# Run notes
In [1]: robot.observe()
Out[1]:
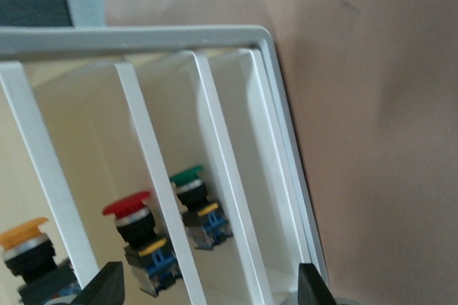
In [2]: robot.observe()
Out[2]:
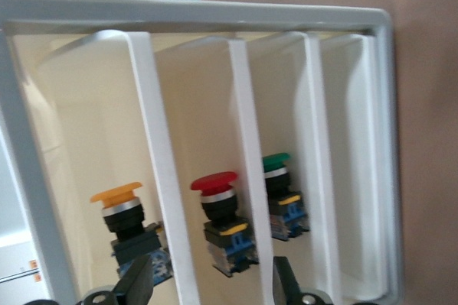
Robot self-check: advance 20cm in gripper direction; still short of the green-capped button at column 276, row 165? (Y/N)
N
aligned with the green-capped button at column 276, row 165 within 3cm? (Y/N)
N
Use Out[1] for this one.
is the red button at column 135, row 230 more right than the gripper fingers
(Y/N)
N
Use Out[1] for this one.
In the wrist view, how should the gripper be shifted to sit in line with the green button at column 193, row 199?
left: 2.5cm and up: 2.2cm
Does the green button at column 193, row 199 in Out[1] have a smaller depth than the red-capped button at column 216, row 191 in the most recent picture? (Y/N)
N
